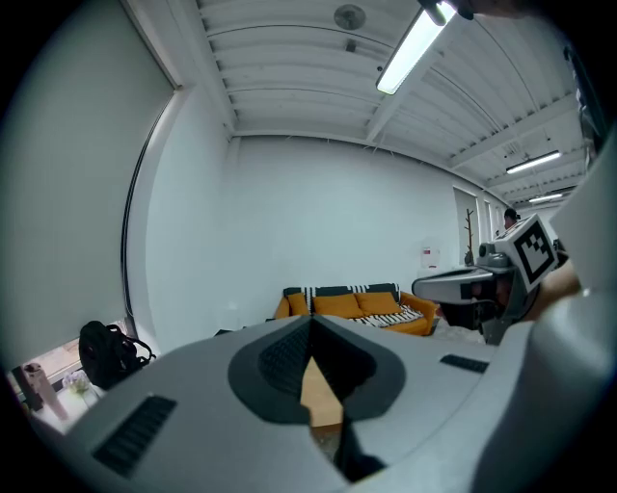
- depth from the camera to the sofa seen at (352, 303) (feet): 5.0
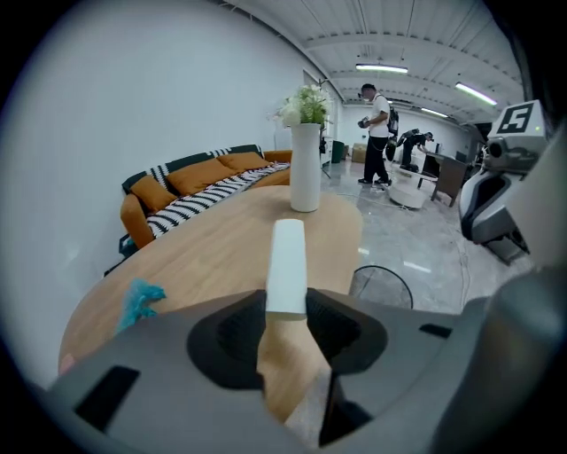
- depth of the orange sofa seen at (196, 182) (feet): 2.7
